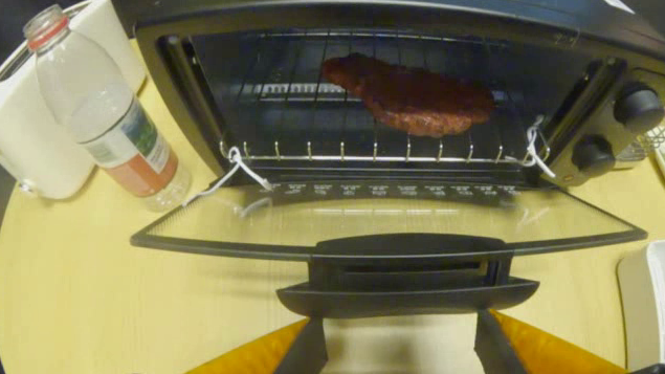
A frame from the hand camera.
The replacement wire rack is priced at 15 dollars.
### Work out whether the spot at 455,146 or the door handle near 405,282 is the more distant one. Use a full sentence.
Between the door handle near 405,282 and the spot at 455,146, the one that lies farther from the camera is the spot at 455,146.

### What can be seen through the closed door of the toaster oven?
The door of the toaster oven is open rather than closed, and a reddish-brown piece resembling meat is visible on the rack.

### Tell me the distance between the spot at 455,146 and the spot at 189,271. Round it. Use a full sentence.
The distance separating the spot at 455,146 and the spot at 189,271 is roughly 25 cm.

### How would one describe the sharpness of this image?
Somewhat soft, with fine details blurred

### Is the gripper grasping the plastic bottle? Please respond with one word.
No

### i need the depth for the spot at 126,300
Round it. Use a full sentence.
Judging by eye, the spot at 126,300 is 25 cm from the camera.

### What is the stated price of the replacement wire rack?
15 dollars

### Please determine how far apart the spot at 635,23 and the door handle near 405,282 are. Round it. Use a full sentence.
Measured point to point, the spot at 635,23 and the door handle near 405,282 are 22 cm apart.

